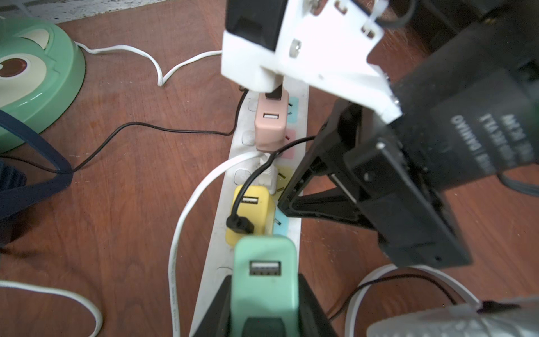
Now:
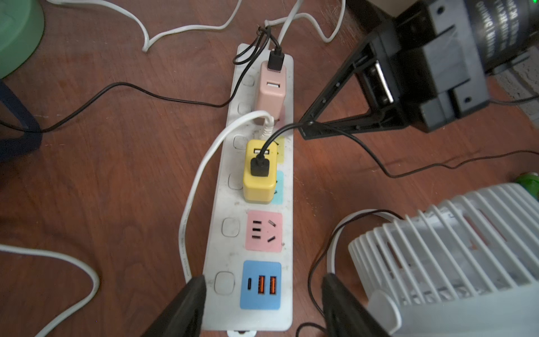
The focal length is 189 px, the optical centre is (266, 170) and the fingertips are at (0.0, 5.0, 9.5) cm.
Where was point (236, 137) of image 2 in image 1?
[237, 172]
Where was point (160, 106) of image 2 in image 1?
[171, 139]
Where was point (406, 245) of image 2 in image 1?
out of view
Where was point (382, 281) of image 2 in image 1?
out of view
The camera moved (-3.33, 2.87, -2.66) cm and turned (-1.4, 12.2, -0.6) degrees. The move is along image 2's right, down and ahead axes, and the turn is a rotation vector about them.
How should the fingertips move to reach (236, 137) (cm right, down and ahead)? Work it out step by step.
Match in image 1: (237, 172)
Lens distortion: small
Without the rotation = (237, 172) rotated by (1.4, -12.2, 0.6) degrees = (194, 167)
Shift in x = 194 - 236 = -42 px
Pixels from centre = 194 - 266 = -72 px
Depth = (focal length × move right - pixels from centre × move ahead) / shift = (189 × (-3.33) - (-72) × (-2.66)) / (-42) = (-629.37 - 191.52) / (-42) = -820.89 / (-42) = 19.5 cm
Right of the camera ≈ -3.1 cm
Down from the camera ≈ -3.2 cm
From the fingertips = (right, down, depth) - fingertips = (-3.1, -3.2, 19.5) - (0.0, 5.0, 9.5) = (-3.1, -8.2, 10.0) cm
Between the fingers? no
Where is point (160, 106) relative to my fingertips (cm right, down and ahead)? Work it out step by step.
Match in image 1: (171, 139)
Lens distortion: small
Without the rotation = (171, 139) rotated by (1.4, -12.2, 0.6) degrees = (113, 128)
Shift in x = 113 - 160 = -47 px
Pixels from centre = 113 - 266 = -153 px
Depth = (focal length × move right - pixels from centre × move ahead) / shift = (189 × (-3.33) - (-153) × (-2.66)) / (-47) = (-629.37 - 406.98) / (-47) = -1036.35 / (-47) = 22.0 cm
Right of the camera ≈ -12.3 cm
Down from the camera ≈ -7.1 cm
From the fingertips = (right, down, depth) - fingertips = (-12.3, -7.1, 22.0) - (0.0, 5.0, 9.5) = (-12.3, -12.1, 12.5) cm
Between the fingers? no
